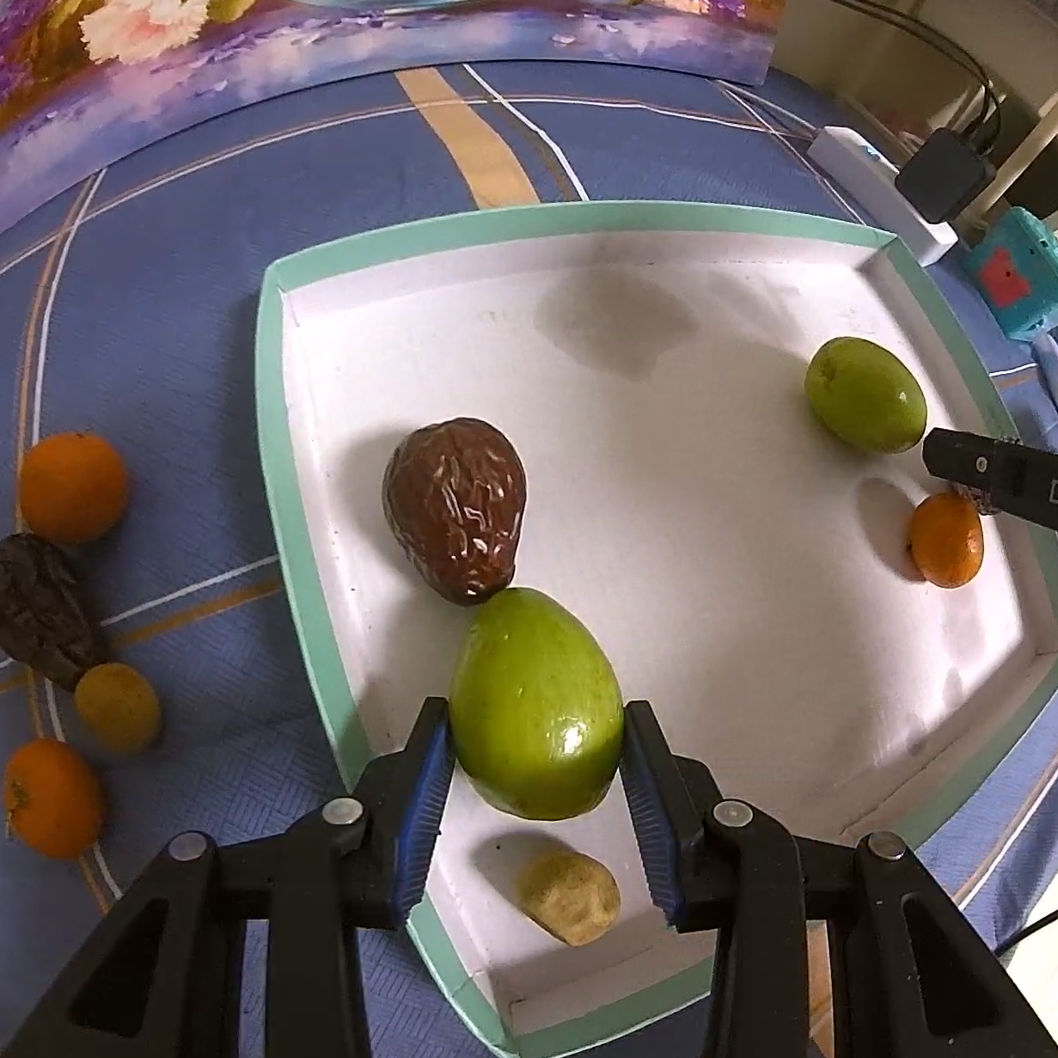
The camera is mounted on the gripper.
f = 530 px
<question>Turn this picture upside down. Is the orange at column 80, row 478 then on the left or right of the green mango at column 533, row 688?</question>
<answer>Right.</answer>
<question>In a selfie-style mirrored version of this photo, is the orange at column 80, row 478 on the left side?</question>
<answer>No.</answer>
